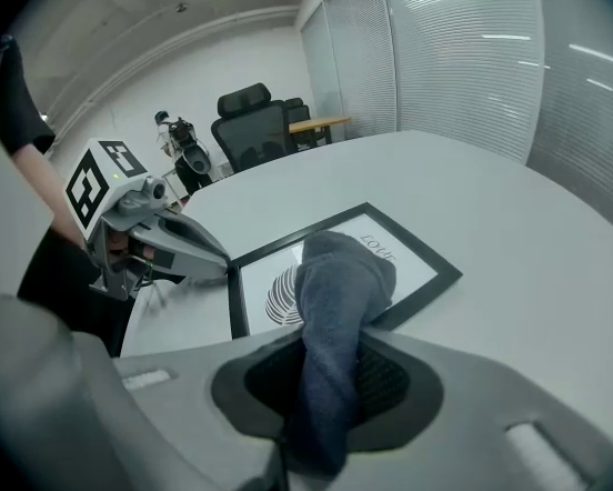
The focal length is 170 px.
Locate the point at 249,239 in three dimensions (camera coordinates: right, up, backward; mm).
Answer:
(-86, 9, -251)

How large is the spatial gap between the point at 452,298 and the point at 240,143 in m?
1.29

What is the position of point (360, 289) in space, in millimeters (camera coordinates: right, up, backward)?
(30, -25, -90)

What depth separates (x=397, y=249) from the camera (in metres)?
0.16

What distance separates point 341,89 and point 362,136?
0.76m

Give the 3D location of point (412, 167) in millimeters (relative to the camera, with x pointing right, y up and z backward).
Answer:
(234, 177, -311)

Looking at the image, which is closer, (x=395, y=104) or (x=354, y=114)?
(x=395, y=104)

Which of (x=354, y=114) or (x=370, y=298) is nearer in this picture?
(x=370, y=298)

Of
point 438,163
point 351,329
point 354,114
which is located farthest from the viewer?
point 354,114

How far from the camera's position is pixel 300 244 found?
0.20 m

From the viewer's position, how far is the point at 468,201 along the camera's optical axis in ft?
0.63

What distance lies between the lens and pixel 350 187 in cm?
29.5

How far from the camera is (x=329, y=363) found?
0.220 ft

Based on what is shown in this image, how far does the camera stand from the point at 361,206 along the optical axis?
0.731 ft

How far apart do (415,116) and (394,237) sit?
1477 millimetres

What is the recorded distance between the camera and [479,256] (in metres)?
0.13

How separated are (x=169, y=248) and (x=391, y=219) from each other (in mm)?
243

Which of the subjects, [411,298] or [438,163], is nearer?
[411,298]

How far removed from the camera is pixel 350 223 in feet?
0.67

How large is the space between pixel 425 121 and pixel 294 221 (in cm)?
141.5

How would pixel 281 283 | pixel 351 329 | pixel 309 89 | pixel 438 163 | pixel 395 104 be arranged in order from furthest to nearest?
pixel 309 89
pixel 395 104
pixel 438 163
pixel 281 283
pixel 351 329

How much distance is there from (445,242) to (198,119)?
156.12 inches

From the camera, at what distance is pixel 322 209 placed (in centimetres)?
26.1
